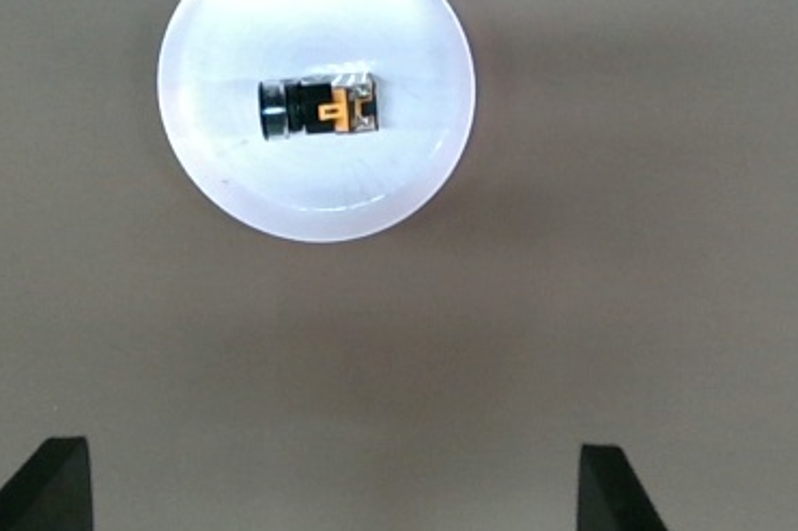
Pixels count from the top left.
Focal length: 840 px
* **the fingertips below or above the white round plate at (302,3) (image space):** below
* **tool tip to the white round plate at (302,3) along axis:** 13.3 inches
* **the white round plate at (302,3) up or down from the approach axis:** up
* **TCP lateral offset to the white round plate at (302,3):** 1.6 inches to the left
